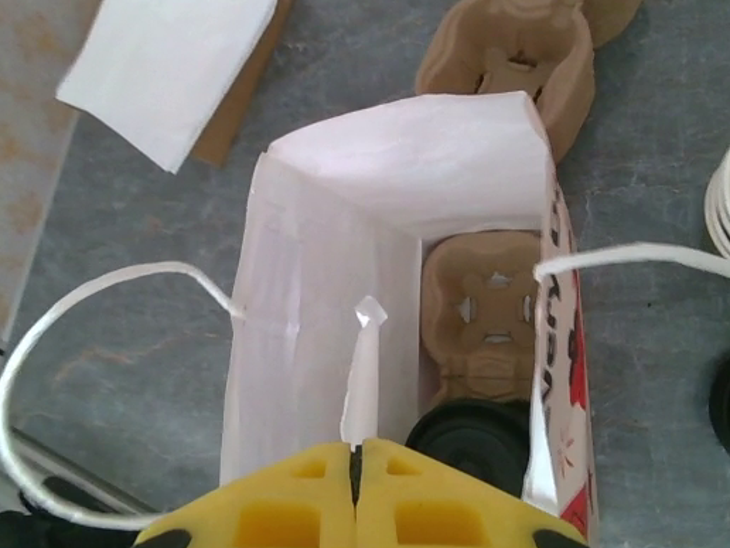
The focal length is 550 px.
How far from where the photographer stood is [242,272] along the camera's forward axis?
0.232 m

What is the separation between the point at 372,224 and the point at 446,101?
142 mm

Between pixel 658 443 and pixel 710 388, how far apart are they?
52 mm

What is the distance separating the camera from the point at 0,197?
69.3 centimetres

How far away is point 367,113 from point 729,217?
0.176 meters

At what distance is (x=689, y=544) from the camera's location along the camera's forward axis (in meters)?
0.376

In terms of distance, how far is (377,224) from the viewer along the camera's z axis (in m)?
0.346

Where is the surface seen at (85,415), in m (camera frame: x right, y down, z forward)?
(-0.304, 0.154, 0.599)

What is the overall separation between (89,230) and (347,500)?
0.655 m

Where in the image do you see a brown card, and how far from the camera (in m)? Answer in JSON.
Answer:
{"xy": [234, 109], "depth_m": 0.557}

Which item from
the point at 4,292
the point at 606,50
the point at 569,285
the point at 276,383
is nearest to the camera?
the point at 569,285

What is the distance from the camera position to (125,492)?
0.565 metres

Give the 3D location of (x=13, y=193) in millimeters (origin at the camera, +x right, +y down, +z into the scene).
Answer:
(-458, -105, 706)

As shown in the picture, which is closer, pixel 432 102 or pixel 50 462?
pixel 432 102

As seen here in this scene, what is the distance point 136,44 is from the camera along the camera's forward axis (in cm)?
56.8

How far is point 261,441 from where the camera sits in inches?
9.61

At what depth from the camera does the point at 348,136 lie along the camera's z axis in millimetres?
232

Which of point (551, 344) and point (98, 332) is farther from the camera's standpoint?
point (98, 332)
